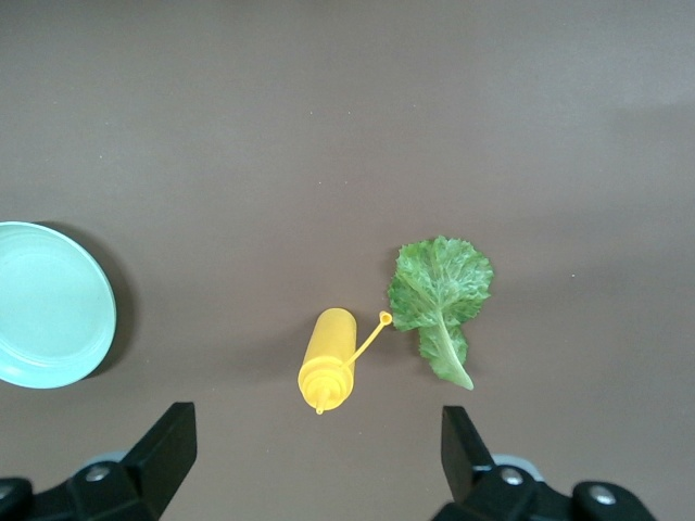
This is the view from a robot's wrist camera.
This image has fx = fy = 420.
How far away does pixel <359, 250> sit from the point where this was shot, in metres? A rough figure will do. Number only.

0.47

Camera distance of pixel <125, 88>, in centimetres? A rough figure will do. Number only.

45

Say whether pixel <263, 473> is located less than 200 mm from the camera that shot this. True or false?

False.

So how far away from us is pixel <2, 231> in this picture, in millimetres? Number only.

463

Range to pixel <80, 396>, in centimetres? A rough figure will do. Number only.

52

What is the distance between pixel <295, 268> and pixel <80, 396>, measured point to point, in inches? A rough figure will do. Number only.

13

